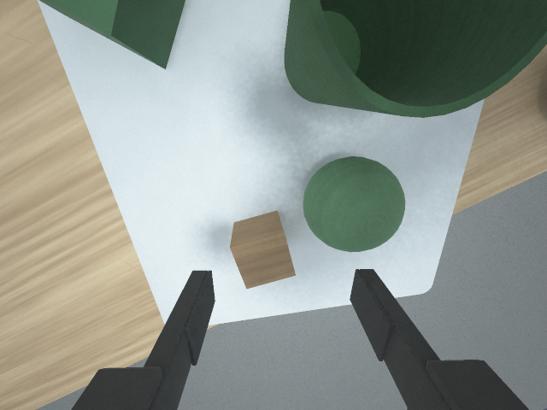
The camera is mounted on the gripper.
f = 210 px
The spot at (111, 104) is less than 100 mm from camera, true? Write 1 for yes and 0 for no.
0
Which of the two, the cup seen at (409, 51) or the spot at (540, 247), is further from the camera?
The spot at (540, 247)
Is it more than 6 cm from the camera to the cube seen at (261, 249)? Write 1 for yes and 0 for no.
1
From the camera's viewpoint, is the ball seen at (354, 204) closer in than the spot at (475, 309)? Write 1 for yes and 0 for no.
1
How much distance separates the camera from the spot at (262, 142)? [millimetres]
157 mm
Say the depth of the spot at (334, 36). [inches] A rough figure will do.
5 in
